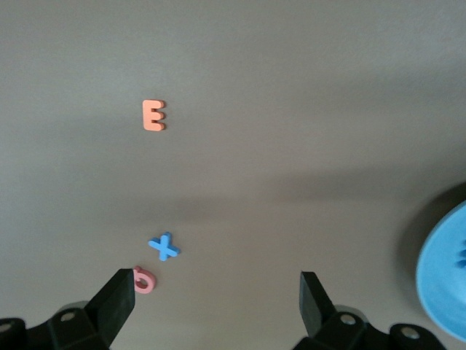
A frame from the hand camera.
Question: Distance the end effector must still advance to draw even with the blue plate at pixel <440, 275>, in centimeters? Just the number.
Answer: 13.8

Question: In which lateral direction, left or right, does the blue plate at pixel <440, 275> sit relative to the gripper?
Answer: right

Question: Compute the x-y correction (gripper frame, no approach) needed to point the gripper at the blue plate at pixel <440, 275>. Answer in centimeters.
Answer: right: 23.5, then down: 5.6

